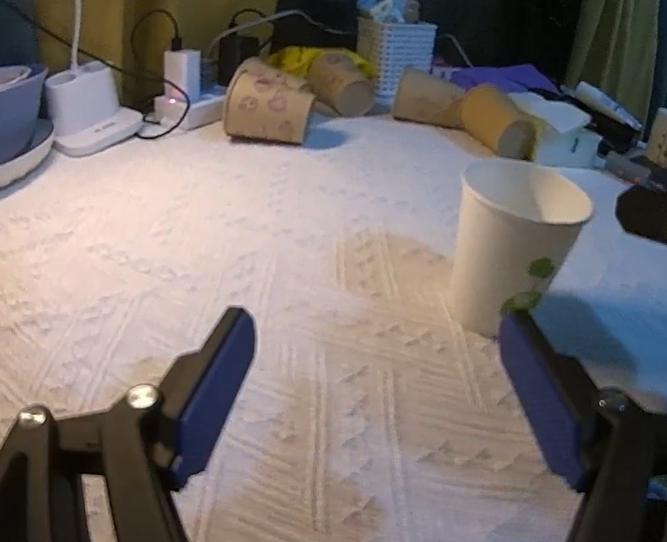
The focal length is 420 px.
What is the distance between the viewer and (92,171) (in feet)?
1.09

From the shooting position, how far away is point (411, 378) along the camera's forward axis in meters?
0.20

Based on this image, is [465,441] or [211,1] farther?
[211,1]

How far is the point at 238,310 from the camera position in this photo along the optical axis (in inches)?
4.57

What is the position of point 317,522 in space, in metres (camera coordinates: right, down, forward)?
(-0.008, 0.095, 0.136)

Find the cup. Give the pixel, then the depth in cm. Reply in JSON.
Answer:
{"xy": [519, 247], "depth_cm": 17.4}

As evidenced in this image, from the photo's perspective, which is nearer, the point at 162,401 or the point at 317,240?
the point at 162,401

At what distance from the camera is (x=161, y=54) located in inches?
16.71

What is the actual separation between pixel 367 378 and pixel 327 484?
0.06 m

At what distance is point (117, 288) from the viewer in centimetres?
22.3

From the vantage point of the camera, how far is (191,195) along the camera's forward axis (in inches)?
12.50

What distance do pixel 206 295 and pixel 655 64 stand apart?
1.31 m

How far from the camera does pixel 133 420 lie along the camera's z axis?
0.07m

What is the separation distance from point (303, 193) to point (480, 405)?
219mm

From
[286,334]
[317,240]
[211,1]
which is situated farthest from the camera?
[211,1]

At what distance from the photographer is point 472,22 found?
3.020 ft

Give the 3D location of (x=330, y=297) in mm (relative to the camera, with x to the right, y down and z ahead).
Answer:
(-2, 15, 238)
